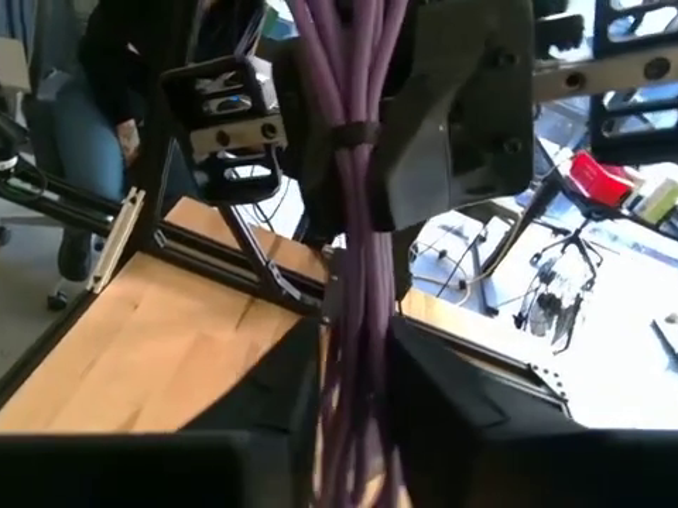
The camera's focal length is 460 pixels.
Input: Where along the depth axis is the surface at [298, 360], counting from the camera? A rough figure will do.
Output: Its depth is about 8 centimetres.
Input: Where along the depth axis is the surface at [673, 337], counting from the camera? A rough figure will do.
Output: Its depth is about 324 centimetres.
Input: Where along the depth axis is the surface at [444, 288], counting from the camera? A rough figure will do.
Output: Its depth is about 251 centimetres.
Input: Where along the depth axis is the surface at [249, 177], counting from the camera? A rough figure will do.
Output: Its depth is about 20 centimetres.
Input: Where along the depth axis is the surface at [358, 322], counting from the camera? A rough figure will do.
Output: Its depth is about 10 centimetres.
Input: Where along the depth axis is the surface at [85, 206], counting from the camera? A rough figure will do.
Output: Its depth is about 70 centimetres.
